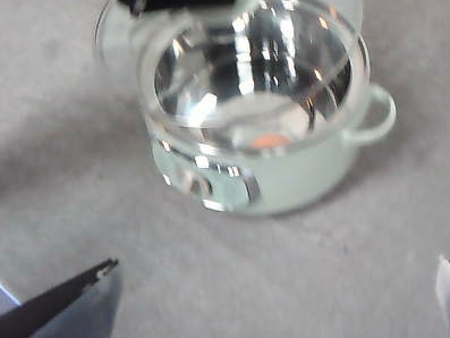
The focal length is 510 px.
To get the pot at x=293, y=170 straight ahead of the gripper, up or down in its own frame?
down

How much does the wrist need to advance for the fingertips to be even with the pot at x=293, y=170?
337 mm

